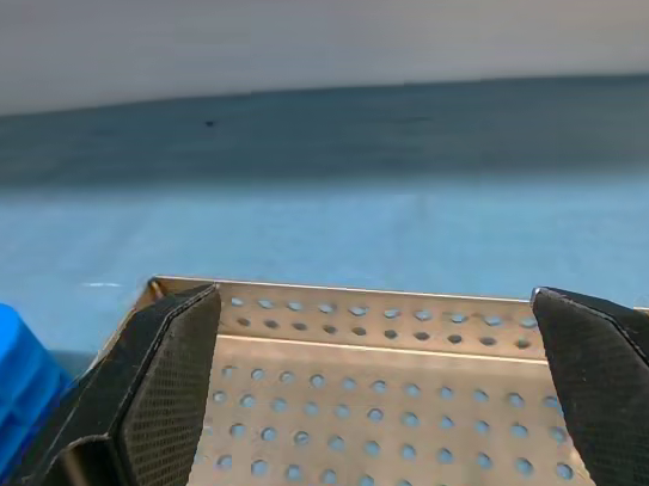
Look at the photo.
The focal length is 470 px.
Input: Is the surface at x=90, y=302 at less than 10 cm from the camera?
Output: no
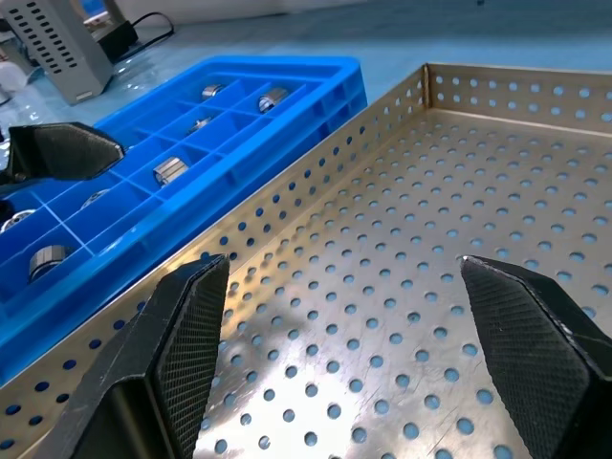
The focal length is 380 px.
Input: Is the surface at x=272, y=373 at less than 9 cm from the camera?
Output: no
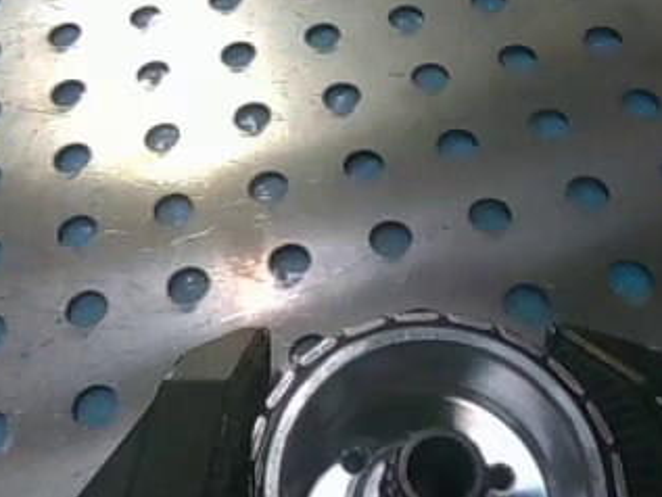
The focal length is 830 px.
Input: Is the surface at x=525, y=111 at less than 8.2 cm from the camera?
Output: no
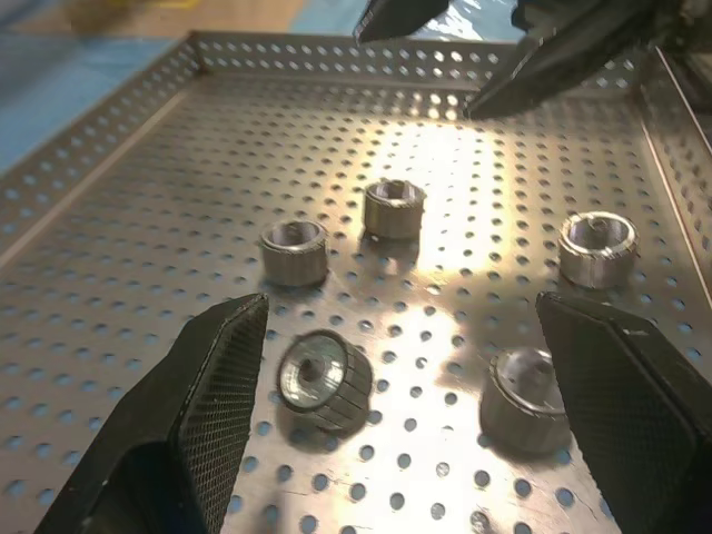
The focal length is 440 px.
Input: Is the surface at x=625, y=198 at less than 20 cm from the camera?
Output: no
